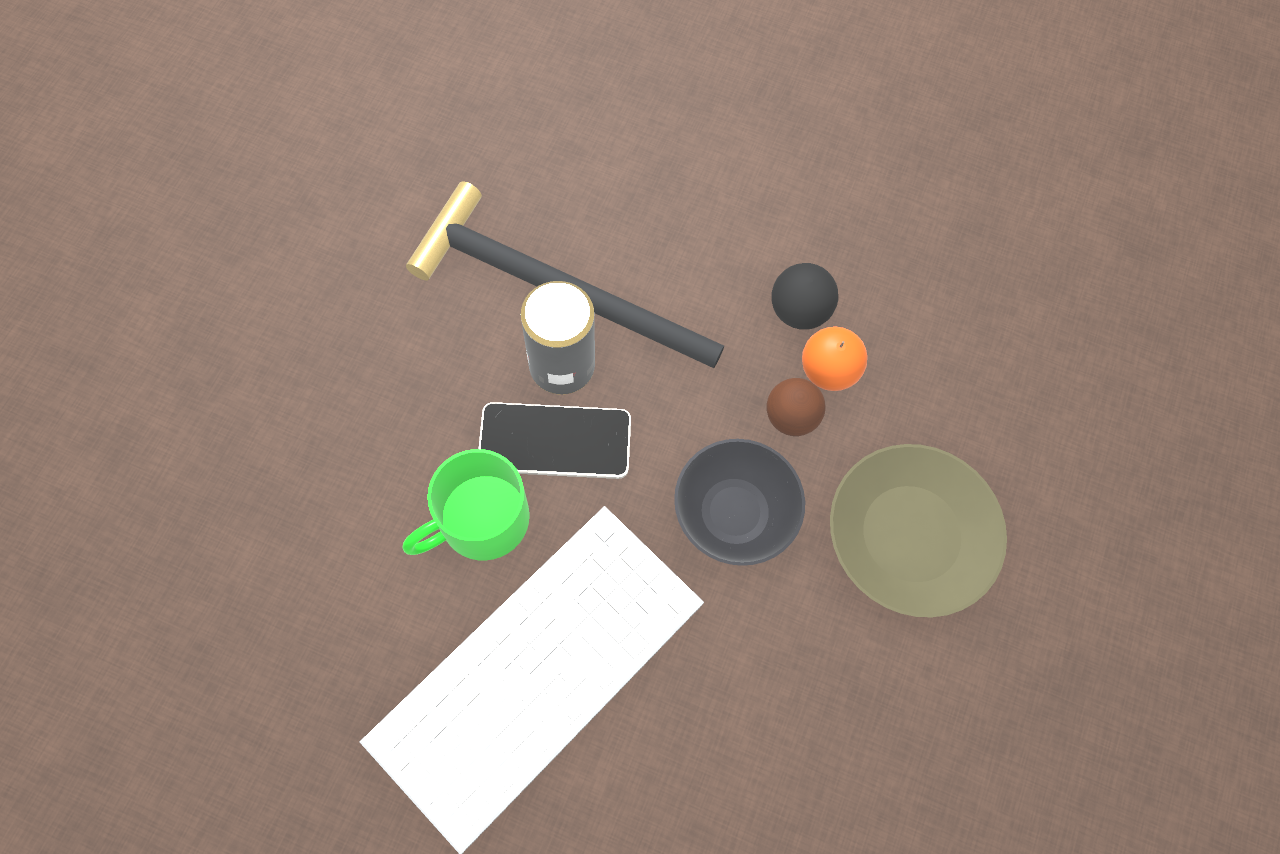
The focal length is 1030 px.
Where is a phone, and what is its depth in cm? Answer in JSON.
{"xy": [558, 439], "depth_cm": 100.2}
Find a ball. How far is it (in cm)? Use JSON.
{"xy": [796, 407], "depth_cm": 97.3}
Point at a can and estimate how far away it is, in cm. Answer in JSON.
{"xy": [559, 336], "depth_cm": 91.5}
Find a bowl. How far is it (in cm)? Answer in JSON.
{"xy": [739, 502], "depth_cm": 99.2}
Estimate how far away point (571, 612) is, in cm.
93.7
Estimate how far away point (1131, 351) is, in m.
1.066
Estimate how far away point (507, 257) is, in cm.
104.9
